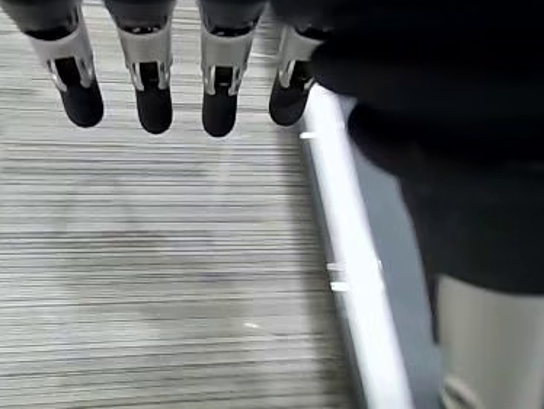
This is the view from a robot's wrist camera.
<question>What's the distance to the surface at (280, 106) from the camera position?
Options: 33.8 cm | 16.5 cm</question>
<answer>16.5 cm</answer>
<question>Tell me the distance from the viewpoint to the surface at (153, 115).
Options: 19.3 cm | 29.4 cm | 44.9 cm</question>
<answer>19.3 cm</answer>
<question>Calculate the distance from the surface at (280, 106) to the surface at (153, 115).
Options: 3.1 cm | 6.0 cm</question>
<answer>6.0 cm</answer>
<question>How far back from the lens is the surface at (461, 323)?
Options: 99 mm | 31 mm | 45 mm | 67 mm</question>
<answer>67 mm</answer>
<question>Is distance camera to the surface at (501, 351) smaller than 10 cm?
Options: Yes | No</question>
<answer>Yes</answer>
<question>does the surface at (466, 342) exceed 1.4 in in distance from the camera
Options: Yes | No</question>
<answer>Yes</answer>
